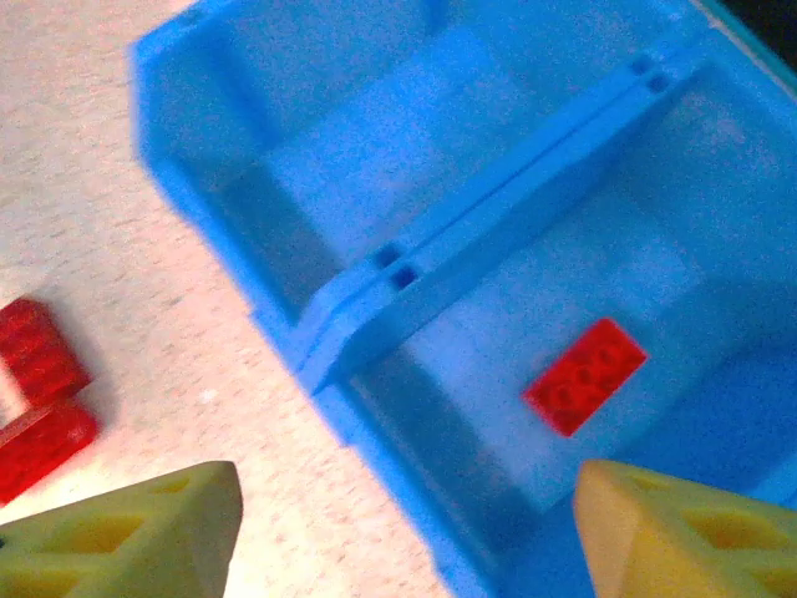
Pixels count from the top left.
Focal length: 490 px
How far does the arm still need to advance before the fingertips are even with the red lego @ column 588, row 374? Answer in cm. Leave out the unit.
15.5
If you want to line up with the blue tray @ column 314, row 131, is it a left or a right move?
left
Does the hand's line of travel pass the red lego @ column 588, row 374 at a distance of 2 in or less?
no
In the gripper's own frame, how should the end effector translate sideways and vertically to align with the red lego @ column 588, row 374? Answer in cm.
10.1 right, 8.1 down
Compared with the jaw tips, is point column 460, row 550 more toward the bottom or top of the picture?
bottom
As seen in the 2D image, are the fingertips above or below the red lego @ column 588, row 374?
below
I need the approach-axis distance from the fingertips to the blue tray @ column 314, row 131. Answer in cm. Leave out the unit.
27.1
